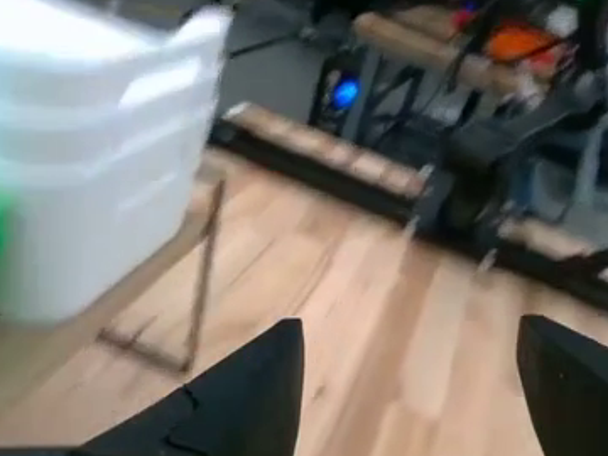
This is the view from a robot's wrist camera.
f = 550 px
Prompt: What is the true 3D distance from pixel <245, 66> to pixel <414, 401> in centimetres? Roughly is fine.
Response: 357 cm

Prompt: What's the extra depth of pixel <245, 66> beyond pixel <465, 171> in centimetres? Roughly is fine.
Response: 312 cm

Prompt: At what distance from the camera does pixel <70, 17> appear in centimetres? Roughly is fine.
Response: 30 cm

